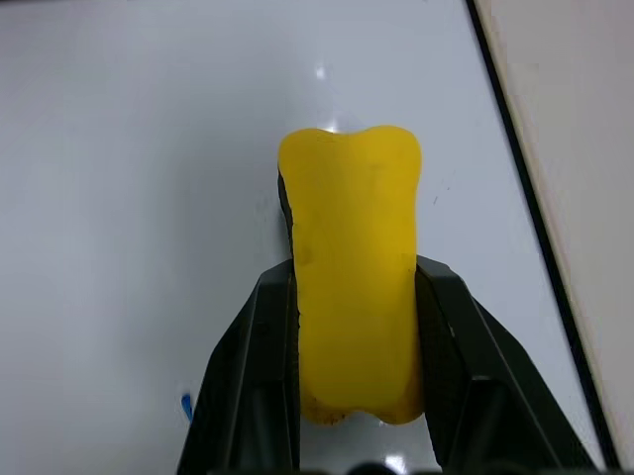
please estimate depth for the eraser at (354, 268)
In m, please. 0.084 m.
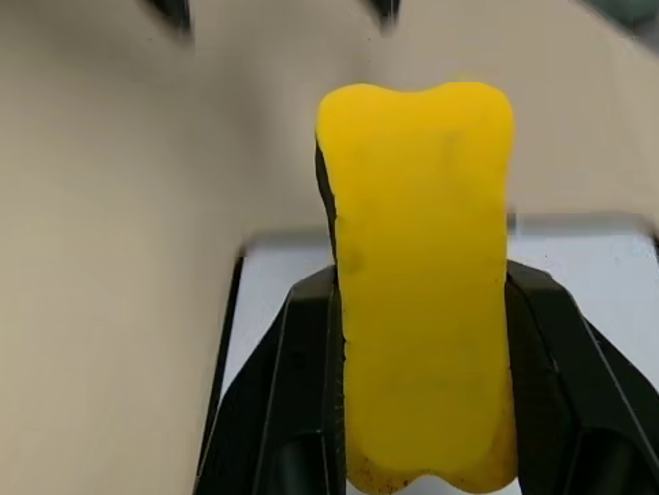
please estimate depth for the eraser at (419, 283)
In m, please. 0.080 m.
